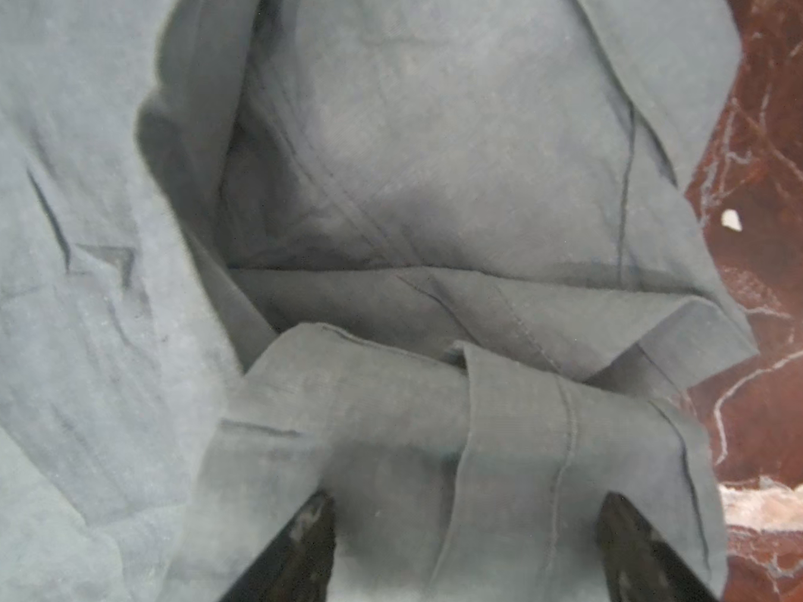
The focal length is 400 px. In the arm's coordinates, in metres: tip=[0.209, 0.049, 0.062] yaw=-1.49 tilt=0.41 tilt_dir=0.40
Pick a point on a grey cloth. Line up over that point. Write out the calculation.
Grey cloth: pixel (245, 132)
Where the gripper would land: (477, 421)
Error right in the image ≈ -0.074 m
Error up in the image ≈ 0.093 m
Image right, in the arm's axes = (cos(yaw), sin(yaw)) = (cos(-1.49), sin(-1.49)) = (0.081, -0.997)
Image up, in the arm's axes = (-sin(yaw), cos(yaw)) = (0.997, 0.081)
Move = error right × image right + error up × image up = -0.074 × (0.081, -0.997) + 0.093 × (0.997, 0.081) = (0.087, 0.081) m
Goal = tip + move = (0.209, 0.049) + (0.087, 0.081) = (0.296, 0.130) m
Distance to move = √(0.087² + 0.081²) = 0.119 m
Already lined up (within 0.02 m)? 0.119 ≥ 0.02, so no
